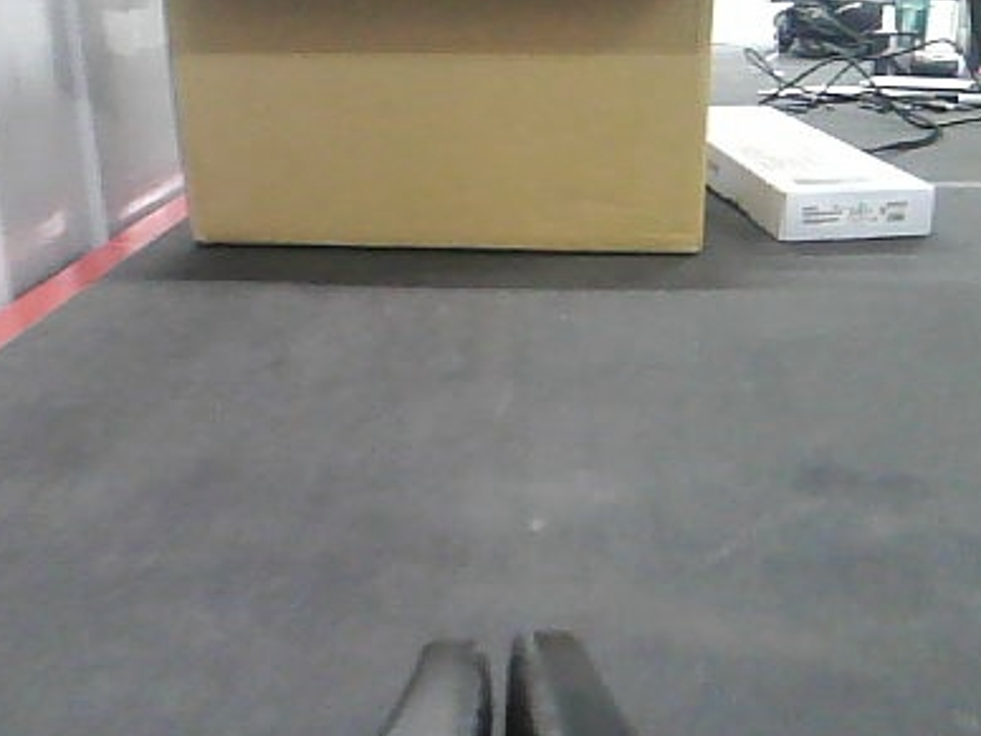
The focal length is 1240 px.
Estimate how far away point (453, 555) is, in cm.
54.8
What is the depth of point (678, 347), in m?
0.827
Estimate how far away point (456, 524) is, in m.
0.575
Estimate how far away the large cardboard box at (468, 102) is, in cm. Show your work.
True size ≈ 43.9 cm
Edge pixels: (178, 102), (706, 102)
Size in pixels = 706 - 178 = 528 px
Depth = focal length * true size / size in pixels = 1240 * 43.9 / 528 = 103.1 cm
